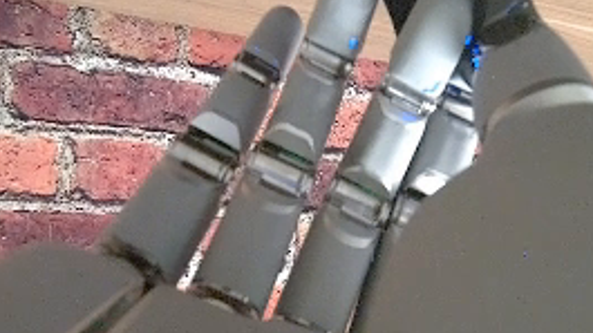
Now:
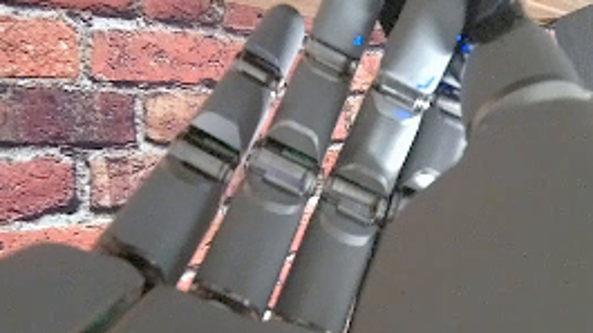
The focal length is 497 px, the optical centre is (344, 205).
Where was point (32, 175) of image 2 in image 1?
hidden
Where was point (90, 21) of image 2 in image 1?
hidden
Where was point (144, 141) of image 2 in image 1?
hidden
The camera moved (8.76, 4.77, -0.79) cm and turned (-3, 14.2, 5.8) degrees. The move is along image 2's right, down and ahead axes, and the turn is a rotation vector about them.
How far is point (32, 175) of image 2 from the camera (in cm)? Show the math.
Match in image 1: hidden, so can't triangulate
Estimated depth ≈ 51.1 cm
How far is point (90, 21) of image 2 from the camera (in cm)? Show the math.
Match in image 1: hidden, so can't triangulate
Estimated depth ≈ 55.0 cm
